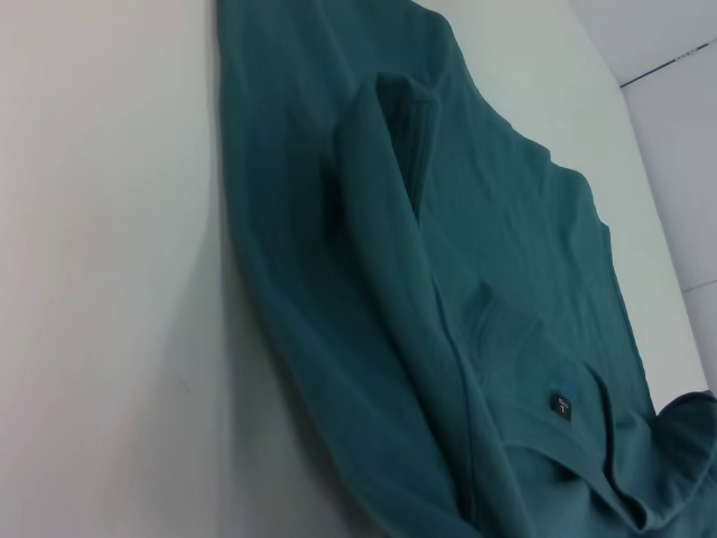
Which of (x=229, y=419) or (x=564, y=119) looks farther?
(x=564, y=119)

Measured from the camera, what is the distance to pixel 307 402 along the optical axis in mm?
232

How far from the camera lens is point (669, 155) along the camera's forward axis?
1.07m

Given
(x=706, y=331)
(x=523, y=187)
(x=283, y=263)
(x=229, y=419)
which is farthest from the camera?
(x=706, y=331)

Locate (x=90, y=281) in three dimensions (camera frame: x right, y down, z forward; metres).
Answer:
(-0.074, 0.002, 0.194)

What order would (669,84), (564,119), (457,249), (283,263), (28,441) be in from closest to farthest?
(28,441)
(283,263)
(457,249)
(564,119)
(669,84)

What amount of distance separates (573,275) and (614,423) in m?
0.13

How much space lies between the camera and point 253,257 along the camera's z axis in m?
0.25

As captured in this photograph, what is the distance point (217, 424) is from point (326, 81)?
0.619 ft

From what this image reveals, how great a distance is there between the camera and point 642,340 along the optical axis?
0.69 m

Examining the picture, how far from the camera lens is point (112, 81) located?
0.749 ft

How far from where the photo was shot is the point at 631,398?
0.55 m

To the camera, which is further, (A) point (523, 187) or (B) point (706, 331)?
(B) point (706, 331)

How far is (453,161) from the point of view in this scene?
1.441 ft

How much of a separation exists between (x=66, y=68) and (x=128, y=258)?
63 mm

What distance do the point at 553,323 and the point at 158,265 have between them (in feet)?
1.10

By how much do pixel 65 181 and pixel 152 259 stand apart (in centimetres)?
3.4

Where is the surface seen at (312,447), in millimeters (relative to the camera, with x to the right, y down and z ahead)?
(-14, 62, 243)

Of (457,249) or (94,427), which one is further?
(457,249)

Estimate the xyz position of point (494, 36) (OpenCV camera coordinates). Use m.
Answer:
(0.132, -0.219, 0.633)

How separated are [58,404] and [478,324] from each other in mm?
251

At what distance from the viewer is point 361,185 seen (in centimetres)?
27.6

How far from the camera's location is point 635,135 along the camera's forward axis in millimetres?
1117
